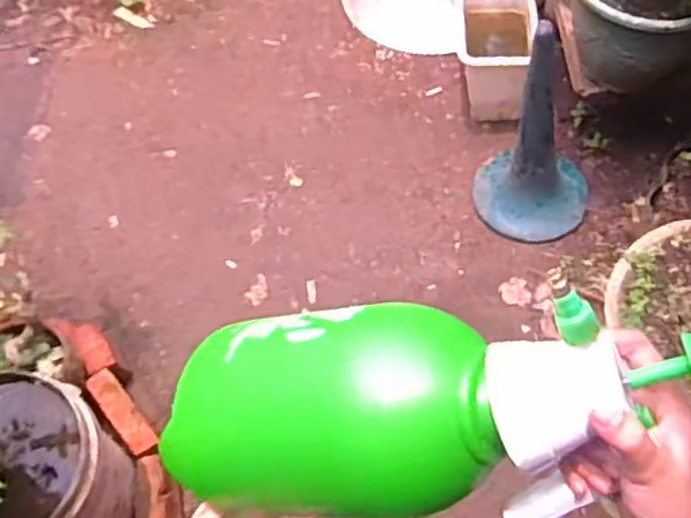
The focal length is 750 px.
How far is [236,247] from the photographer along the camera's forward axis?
6.309 ft

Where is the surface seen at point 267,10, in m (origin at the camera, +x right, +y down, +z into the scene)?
(-0.217, -0.761, 2.390)

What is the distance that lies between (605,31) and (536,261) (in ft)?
1.842

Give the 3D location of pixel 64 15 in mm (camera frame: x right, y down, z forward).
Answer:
(-804, -725, 2445)

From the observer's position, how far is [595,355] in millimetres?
383

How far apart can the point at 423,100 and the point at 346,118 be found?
0.712 feet

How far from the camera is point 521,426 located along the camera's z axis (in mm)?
386

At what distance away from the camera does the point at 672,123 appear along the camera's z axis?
1.758 m

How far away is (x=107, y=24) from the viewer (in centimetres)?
239.7

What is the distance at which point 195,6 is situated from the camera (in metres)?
2.412

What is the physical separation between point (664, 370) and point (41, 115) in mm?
2156

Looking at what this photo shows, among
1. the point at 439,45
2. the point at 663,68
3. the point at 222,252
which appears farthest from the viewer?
the point at 439,45

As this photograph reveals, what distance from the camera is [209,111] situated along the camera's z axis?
218.3cm

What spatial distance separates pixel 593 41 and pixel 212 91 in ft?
3.621

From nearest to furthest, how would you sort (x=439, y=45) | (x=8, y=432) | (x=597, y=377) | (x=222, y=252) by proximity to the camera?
(x=597, y=377) → (x=8, y=432) → (x=222, y=252) → (x=439, y=45)

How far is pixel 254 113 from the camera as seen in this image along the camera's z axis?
2.169 meters

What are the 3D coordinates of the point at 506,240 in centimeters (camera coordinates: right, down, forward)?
(40.5, -4.6, 182.7)

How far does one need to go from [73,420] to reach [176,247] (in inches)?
27.61

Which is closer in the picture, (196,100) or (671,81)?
(671,81)

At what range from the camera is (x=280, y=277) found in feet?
6.045

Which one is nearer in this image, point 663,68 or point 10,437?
point 10,437

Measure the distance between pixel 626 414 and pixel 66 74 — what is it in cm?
223.6

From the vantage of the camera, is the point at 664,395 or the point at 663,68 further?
the point at 663,68
